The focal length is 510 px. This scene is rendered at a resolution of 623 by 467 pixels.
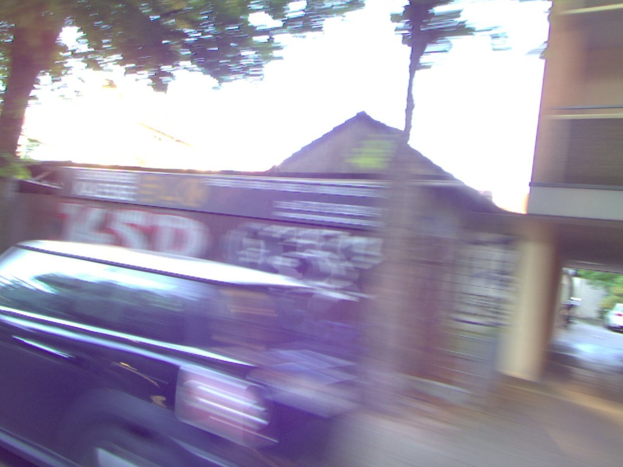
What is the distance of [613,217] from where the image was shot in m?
7.38

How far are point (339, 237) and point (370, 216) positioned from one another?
0.51 metres

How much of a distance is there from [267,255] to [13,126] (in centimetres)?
632

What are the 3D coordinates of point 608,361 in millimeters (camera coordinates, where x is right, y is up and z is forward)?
(7316, -3067, 13022)

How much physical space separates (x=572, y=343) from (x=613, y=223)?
1072cm

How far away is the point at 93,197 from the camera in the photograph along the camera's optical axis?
936 centimetres

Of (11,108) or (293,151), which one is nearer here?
(11,108)

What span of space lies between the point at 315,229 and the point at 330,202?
42 cm

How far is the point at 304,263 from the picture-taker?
7243mm

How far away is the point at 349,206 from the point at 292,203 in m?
0.92

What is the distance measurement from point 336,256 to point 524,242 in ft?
11.8

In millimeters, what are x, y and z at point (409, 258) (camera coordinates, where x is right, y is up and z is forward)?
(1039, -261, 5523)

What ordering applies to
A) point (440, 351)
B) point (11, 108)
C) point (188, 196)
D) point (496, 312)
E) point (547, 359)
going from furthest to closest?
point (547, 359)
point (11, 108)
point (496, 312)
point (188, 196)
point (440, 351)

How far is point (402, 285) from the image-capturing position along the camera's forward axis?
546cm

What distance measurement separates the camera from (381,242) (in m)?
5.48

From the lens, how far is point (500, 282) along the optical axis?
8928 mm

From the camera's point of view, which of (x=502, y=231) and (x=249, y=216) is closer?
(x=249, y=216)

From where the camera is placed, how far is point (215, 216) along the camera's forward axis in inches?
314

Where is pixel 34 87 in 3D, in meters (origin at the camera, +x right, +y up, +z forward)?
(-5.72, 2.90, 10.35)

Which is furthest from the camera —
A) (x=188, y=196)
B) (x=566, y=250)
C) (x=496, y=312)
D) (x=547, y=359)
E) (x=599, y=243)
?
(x=566, y=250)

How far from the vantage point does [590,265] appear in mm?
16581

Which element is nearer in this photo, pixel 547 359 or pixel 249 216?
pixel 249 216

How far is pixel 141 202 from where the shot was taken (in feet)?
28.6
